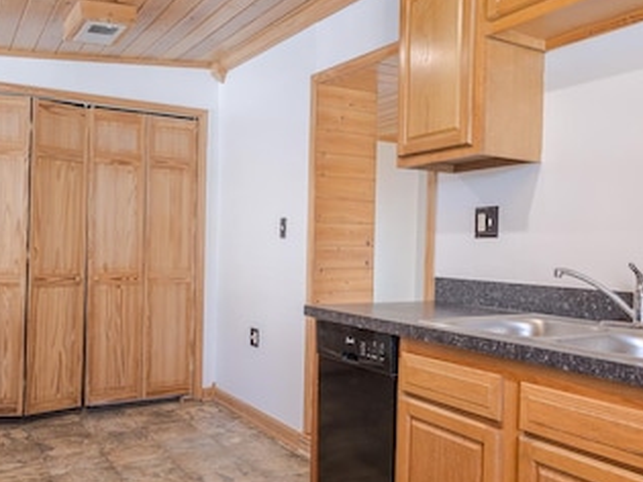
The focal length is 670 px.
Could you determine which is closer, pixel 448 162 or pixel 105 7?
pixel 448 162

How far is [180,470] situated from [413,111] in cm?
207

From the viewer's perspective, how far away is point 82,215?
13.8 feet

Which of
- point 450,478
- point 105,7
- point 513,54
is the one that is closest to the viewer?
point 450,478

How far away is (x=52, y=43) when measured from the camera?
390cm

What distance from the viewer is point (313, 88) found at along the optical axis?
3548mm

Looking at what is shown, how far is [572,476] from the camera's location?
1489 millimetres

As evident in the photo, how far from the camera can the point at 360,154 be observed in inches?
146

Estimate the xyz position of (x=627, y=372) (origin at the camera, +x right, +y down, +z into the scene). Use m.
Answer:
(0.62, 0.27, 1.35)

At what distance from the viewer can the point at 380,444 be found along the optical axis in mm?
2160

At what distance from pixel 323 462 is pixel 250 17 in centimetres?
234

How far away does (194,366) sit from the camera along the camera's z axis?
15.1 feet

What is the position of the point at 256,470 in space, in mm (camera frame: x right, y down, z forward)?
(-324, 1137, 3275)

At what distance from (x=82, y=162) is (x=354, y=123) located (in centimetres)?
177

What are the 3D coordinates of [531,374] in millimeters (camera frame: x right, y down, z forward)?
(502, 321, 1594)

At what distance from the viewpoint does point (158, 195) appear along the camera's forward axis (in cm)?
447

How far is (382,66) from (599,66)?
1.42 meters

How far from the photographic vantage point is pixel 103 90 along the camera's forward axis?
4.28 meters

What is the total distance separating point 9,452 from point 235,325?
151cm

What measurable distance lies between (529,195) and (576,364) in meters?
1.03

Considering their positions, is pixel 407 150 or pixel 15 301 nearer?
pixel 407 150

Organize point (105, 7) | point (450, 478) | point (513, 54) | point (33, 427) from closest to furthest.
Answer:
point (450, 478) → point (513, 54) → point (105, 7) → point (33, 427)

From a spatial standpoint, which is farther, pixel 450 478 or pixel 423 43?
pixel 423 43
